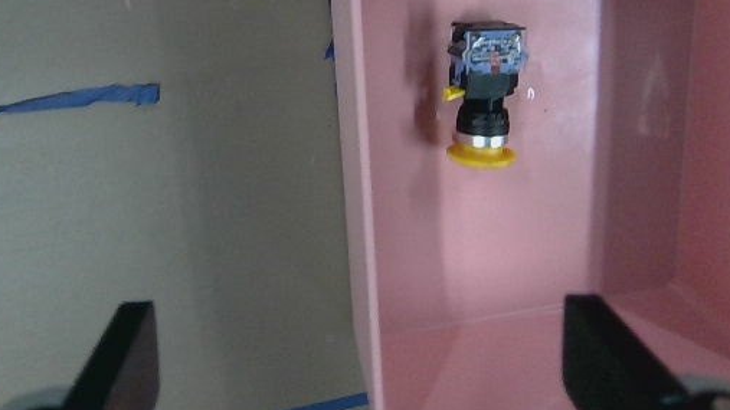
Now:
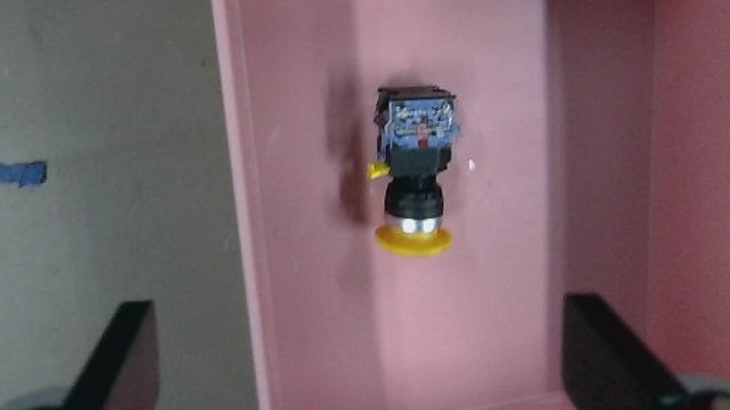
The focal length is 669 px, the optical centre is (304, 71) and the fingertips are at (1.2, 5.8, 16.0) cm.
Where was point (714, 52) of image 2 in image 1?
out of view
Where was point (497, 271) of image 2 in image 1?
[549, 188]
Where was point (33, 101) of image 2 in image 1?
[150, 29]
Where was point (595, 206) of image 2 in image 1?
[637, 133]
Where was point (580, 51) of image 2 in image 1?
out of view
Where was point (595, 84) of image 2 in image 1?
[642, 22]
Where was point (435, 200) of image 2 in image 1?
[503, 121]
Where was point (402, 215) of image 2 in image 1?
[474, 132]
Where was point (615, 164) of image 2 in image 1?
[656, 96]
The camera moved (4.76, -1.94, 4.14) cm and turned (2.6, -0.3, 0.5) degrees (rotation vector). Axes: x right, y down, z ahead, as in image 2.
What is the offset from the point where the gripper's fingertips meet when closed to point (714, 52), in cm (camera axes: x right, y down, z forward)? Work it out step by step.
Match in image 1: out of view, so can't triangulate
Depth by eye ≈ 31.3 cm
Right of the camera = (x − centre x) × depth ÷ focal length = (714 − 304) × 31.3 ÷ 669 = 19.2 cm
Down from the camera = (y − centre y) × depth ÷ focal length = (52 − 71) × 31.3 ÷ 669 = -0.9 cm
From the fingertips = (right, down, depth) − fingertips = (19.2, -0.9, 31.3) − (1.2, 5.8, 16.0) = (18.0, -6.7, 15.3) cm
Between the fingers? no
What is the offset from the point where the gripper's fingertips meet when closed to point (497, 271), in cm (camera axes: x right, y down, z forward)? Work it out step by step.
Match in image 1: (549, 188)
Lens distortion: small
Without the rotation = (549, 188) rotated by (-2.6, 0.3, -0.5) degrees = (556, 218)
Disparity in x = 556 − 497 = 59 px
Pixels from centre = 556 − 304 = 252 px
Depth = (focal length × move right − pixels from centre × move ahead) ÷ disparity = (669 × 4.76 − 252 × 4.14) ÷ 59 = (3184.44 − 1043.28) ÷ 59 = 2141.16 ÷ 59 = 36.3 cm
Right of the camera = (x − centre x) × depth ÷ focal length = (497 − 304) × 36.3 ÷ 669 = 10.5 cm
Down from the camera = (y − centre y) × depth ÷ focal length = (271 − 71) × 36.3 ÷ 669 = 10.9 cm
From the fingertips = (right, down, depth) − fingertips = (10.5, 10.9, 36.3) − (1.2, 5.8, 16.0) = (9.3, 5.1, 20.3) cm
Between the fingers? no
